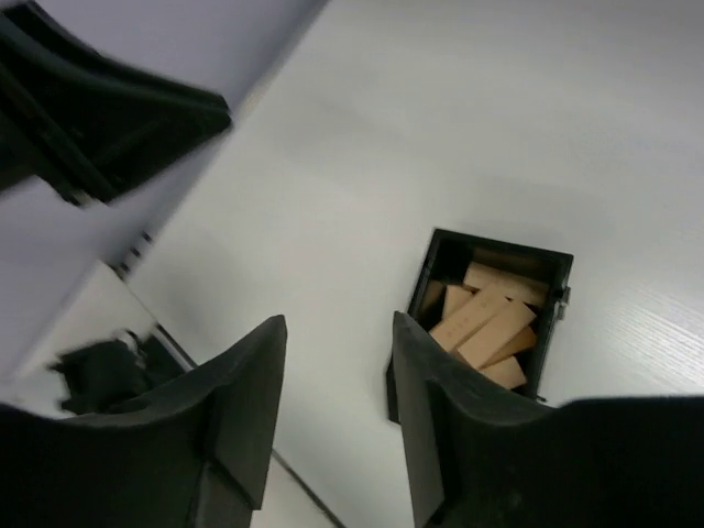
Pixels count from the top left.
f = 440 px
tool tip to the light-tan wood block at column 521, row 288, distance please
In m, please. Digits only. 0.284
